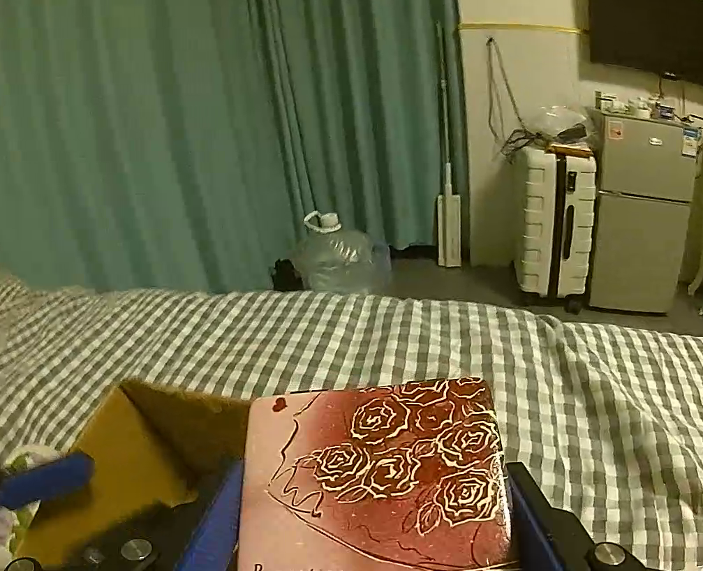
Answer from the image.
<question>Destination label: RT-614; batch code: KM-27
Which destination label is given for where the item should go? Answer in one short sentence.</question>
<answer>The destination label is RT-614.</answer>
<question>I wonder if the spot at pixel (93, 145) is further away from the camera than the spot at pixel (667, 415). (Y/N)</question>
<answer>Y</answer>
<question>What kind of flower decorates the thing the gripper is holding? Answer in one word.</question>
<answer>Roses</answer>
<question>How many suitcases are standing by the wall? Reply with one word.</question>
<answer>One</answer>
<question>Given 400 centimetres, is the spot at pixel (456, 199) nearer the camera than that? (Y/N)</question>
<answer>Y</answer>
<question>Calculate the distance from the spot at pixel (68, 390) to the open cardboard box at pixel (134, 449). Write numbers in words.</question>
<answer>twenty-two centimetres</answer>
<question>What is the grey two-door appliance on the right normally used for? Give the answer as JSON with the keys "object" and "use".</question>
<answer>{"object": "refrigerator", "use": "keeping food and drinks cold"}</answer>
